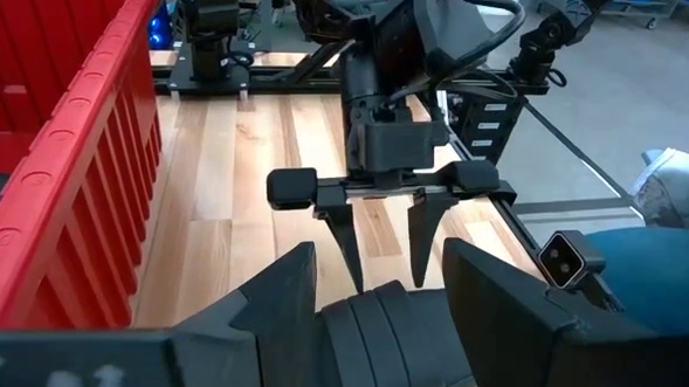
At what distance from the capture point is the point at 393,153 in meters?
0.27

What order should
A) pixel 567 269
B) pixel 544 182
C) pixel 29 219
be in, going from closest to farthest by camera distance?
pixel 29 219, pixel 567 269, pixel 544 182

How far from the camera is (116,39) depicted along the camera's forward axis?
264 millimetres

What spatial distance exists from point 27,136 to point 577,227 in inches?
81.32

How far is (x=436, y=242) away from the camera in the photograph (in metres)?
0.43

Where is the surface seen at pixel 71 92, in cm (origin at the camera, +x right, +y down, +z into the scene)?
(-14.3, -5.3, 19.8)

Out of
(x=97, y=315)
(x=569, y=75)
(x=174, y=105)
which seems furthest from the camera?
(x=569, y=75)

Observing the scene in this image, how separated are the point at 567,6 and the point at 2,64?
0.82m

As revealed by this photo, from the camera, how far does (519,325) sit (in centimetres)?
6.8

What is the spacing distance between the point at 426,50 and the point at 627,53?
4962 mm

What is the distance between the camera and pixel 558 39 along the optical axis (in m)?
0.67

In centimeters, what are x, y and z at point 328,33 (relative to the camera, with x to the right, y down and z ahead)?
(-1.3, -13.2, 31.1)

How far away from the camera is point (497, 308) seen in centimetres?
7.5

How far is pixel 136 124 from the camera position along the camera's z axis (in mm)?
349

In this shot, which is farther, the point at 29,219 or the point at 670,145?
the point at 670,145

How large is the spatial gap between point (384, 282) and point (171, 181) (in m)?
0.29

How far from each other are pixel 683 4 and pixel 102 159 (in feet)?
23.38

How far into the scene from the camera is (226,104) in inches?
24.51

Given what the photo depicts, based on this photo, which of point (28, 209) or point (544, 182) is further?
point (544, 182)

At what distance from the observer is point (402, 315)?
0.29 metres

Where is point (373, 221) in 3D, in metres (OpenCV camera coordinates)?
(0.035, 0.033, 0.447)

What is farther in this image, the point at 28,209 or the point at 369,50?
the point at 369,50

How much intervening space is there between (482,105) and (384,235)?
461mm
